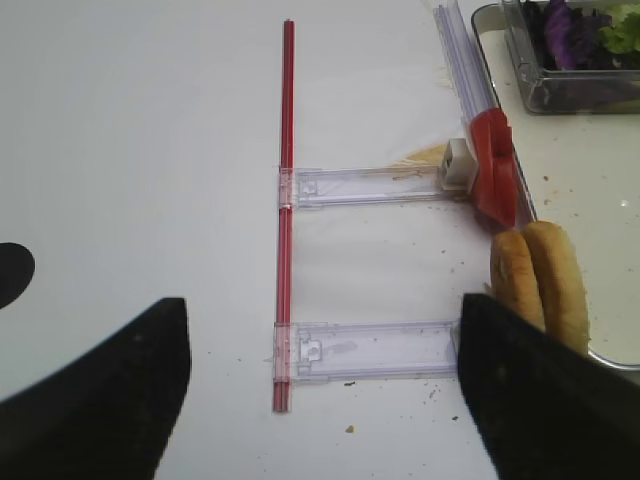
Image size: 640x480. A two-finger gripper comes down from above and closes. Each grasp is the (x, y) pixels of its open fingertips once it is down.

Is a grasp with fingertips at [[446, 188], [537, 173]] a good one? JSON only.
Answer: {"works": true}

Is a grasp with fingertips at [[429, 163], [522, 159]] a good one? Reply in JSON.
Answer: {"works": true}

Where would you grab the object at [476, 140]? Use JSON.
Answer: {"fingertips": [[434, 140], [533, 201]]}

